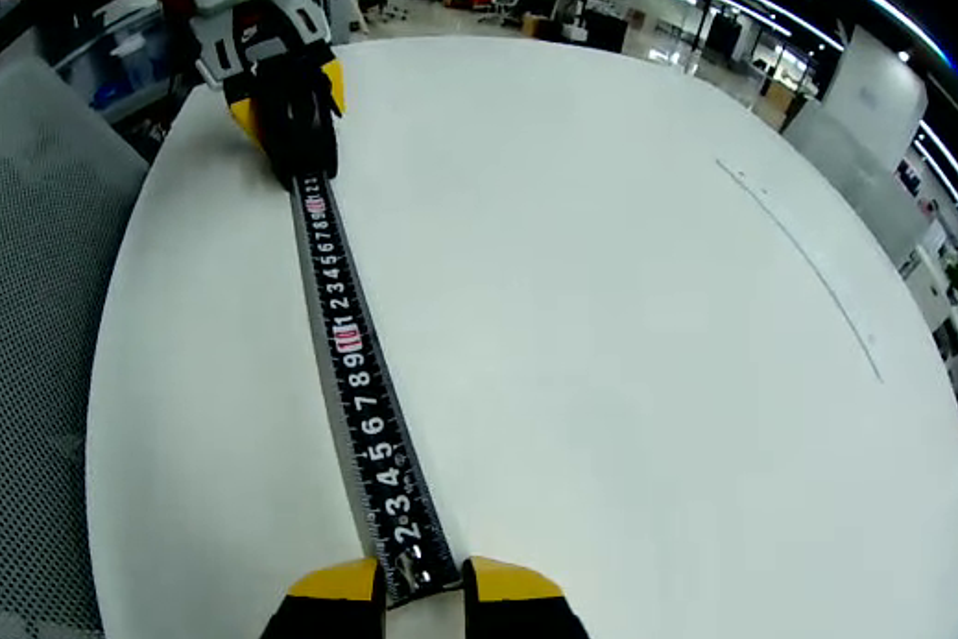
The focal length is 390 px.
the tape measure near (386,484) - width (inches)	1.1
